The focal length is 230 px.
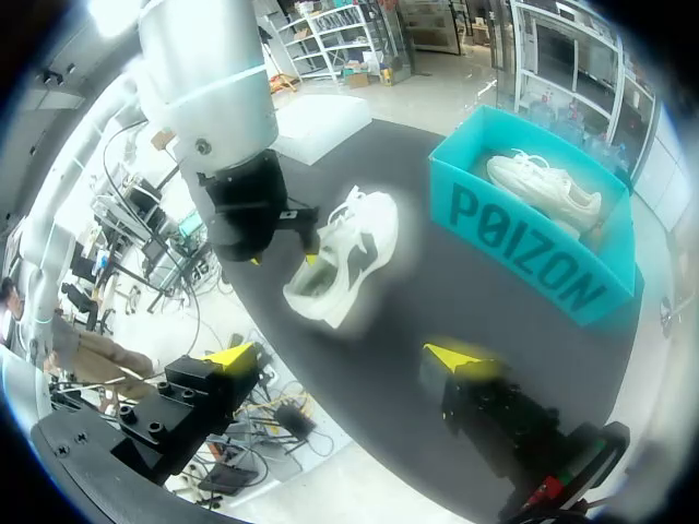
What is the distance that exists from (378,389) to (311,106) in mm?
878

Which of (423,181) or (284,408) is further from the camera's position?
(284,408)

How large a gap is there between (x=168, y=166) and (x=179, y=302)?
146.06 inches

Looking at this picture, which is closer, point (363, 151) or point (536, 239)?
point (536, 239)

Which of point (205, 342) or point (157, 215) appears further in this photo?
point (157, 215)

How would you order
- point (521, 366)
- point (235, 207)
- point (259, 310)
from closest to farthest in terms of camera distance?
point (235, 207) → point (521, 366) → point (259, 310)

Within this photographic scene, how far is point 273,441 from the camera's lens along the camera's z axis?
2.684ft

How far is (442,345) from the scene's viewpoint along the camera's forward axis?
33.1cm

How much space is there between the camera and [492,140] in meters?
0.418

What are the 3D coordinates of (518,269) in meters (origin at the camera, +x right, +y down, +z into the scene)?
(0.310, 0.007, 0.319)

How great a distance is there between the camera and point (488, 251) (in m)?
0.360

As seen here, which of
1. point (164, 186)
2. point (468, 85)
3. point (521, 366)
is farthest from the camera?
point (164, 186)

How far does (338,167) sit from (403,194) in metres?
0.223

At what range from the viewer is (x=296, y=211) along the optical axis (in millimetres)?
262

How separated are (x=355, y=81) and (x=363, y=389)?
12.385ft

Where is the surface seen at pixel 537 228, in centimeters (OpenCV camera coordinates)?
(27.1, -5.0, 23.1)

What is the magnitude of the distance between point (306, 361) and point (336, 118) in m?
0.664

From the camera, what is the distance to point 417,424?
0.931 feet

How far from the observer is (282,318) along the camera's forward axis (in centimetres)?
44.6

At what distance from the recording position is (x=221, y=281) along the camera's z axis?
1.639m

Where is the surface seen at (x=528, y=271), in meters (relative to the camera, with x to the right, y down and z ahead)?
(0.318, 0.011, 0.299)

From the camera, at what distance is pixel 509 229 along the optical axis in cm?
28.2

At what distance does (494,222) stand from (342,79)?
4.301 metres
